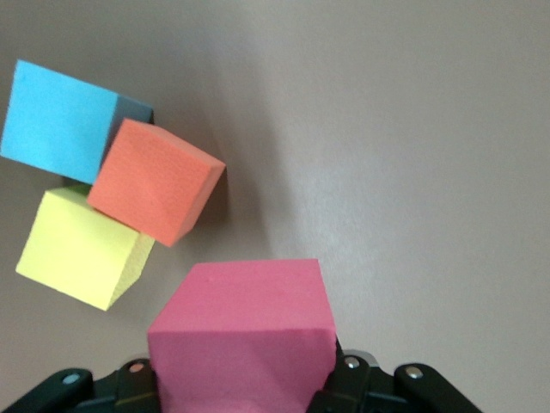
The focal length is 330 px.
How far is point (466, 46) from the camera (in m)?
0.25
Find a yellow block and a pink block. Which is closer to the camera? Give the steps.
Yellow block: at (81, 253), depth ≈ 21.4 cm
Pink block: at (243, 337), depth ≈ 10.1 cm
Depths: 10.1 < 21.4
Closer to the camera: pink block
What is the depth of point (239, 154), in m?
0.26
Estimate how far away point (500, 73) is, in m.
0.26
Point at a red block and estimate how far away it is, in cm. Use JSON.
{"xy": [155, 182], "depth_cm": 20.4}
